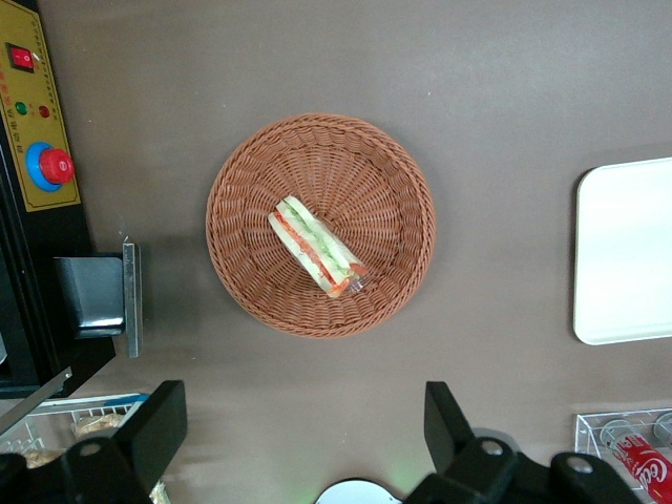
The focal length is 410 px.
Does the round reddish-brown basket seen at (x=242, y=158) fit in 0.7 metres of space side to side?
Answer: yes
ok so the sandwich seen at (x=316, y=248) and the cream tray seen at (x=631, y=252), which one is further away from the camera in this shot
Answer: The cream tray lies farther out.
